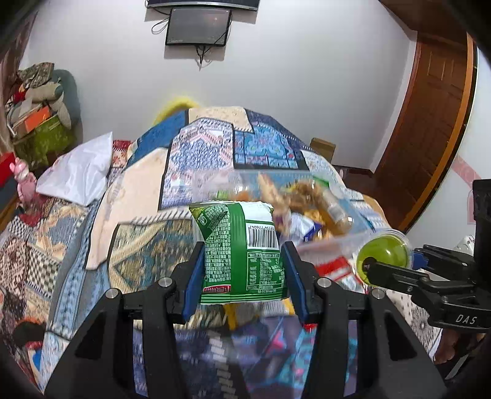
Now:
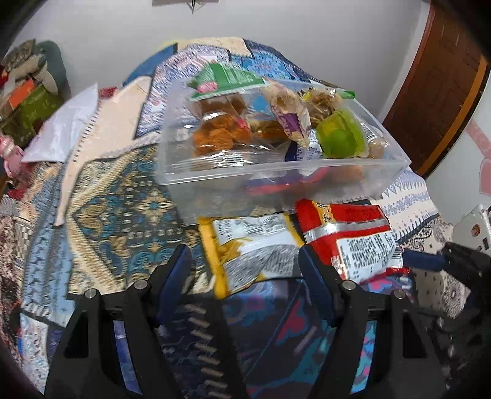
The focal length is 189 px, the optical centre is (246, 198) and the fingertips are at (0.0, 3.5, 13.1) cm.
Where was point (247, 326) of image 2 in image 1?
[247, 345]
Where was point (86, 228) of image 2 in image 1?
[127, 279]
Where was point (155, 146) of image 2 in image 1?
[179, 221]
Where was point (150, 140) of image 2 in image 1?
[174, 214]
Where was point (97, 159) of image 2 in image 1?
[129, 223]
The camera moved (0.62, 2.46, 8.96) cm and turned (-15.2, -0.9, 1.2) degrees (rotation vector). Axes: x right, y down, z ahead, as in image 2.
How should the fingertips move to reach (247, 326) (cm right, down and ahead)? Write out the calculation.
In image 1: (247, 345)
Lens distortion: too large to triangulate
Estimated depth ≈ 11.2 cm
Right of the camera ≈ 0.1 cm
Down from the camera ≈ 9.1 cm
From the fingertips = (right, down, depth) - fingertips = (0.1, 9.1, 11.2) - (0.0, 3.5, 13.1) = (0.1, 5.6, -1.9) cm
Would closing now pinch that exact spot? no
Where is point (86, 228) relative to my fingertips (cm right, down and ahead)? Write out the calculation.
In image 1: (127, 279)
Lens distortion: too large to triangulate
Estimated depth ≈ 13.9 cm
Right of the camera ≈ -16.1 cm
Down from the camera ≈ 3.1 cm
From the fingertips = (right, down, depth) - fingertips = (-16.1, 3.1, 13.9) - (0.0, 3.5, 13.1) = (-16.1, -0.4, 0.8) cm
Would closing now pinch that exact spot? no
